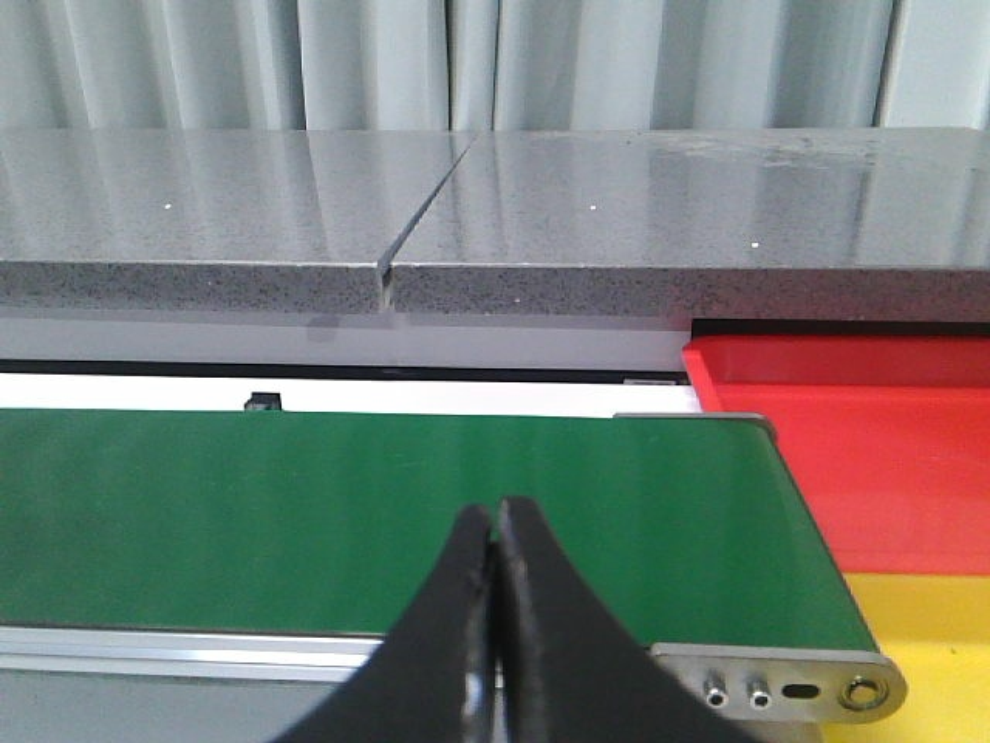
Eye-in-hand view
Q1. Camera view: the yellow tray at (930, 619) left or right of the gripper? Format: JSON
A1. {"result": "right"}

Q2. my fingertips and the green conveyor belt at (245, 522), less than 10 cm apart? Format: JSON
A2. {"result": false}

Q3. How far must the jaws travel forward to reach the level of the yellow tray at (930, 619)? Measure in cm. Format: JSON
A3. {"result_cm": 18.0}

